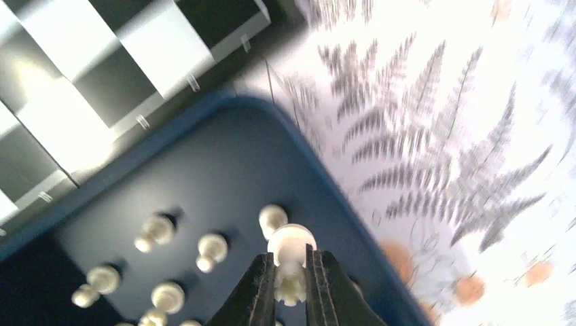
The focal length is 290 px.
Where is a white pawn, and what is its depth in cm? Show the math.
Pixel: (212, 244)
Edge pixels: (209, 272), (214, 234)
Size in the image = √((214 - 209)² + (272 - 234)²) = 38 px
Actual size ≈ 2.2 cm
Distance = focal length · actual size / size in the image = 290 · 2.2 / 38 = 16.8 cm
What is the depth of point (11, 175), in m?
0.146
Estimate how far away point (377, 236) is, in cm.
17.3
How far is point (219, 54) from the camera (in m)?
0.139
